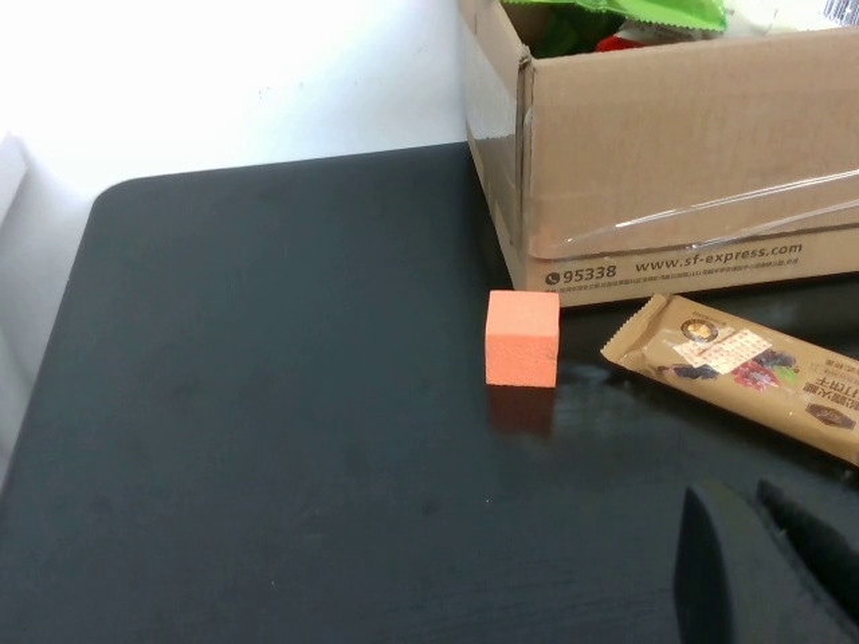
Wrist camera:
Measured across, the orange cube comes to 0.035 meters.
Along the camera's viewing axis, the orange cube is 0.390 meters out.
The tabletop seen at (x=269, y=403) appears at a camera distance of 0.412 meters.
